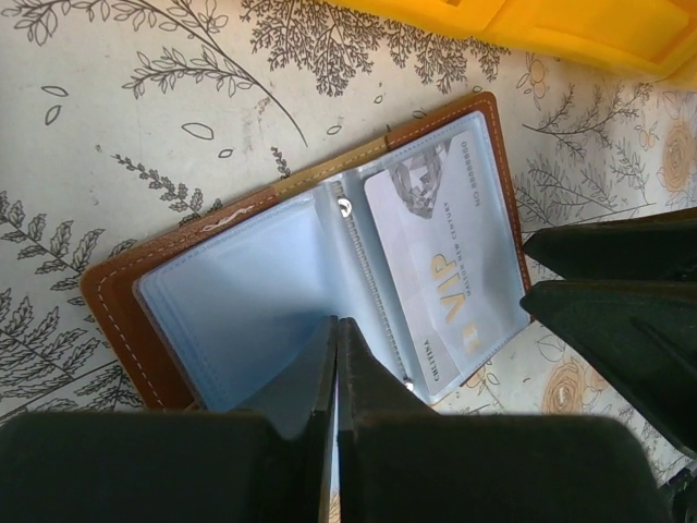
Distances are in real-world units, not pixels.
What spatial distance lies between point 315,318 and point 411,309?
0.038 meters

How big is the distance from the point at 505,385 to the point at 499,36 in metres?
0.148

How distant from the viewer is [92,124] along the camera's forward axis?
0.112 meters

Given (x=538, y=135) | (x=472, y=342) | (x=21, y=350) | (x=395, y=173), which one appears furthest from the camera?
(x=538, y=135)

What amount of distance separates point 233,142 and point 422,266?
0.075 meters

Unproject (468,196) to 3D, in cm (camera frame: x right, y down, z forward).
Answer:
(4.4, -2.4, 17.4)

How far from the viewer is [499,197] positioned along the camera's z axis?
0.185 m

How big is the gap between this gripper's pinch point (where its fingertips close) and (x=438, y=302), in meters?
0.042

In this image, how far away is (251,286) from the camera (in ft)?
0.426

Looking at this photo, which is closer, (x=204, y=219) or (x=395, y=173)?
(x=204, y=219)

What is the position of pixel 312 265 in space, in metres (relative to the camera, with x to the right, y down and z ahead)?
(-0.011, 0.001, 0.141)

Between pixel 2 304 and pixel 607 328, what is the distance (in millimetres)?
179

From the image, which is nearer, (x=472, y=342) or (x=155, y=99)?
(x=155, y=99)

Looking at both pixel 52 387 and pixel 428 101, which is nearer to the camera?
pixel 52 387

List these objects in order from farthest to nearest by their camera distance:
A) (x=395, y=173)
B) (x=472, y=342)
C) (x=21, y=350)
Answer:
1. (x=472, y=342)
2. (x=395, y=173)
3. (x=21, y=350)

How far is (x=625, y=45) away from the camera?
0.177 metres

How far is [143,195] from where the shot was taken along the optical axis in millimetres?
120

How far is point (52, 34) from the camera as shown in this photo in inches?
4.15

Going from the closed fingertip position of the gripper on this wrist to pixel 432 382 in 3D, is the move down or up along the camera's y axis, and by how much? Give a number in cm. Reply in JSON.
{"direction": "down", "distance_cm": 2.5}

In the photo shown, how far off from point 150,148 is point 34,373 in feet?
0.202

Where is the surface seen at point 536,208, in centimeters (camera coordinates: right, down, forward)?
(8.6, -2.4, 21.5)

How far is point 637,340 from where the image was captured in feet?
0.526

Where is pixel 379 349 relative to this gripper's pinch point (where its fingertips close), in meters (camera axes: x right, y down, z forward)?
(0.014, 0.009, 0.010)

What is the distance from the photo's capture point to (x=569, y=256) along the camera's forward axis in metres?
0.197

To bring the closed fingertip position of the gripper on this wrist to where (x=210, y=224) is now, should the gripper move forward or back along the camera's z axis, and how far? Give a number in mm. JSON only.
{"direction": "back", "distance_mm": 23}

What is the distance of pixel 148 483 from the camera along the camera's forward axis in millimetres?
30
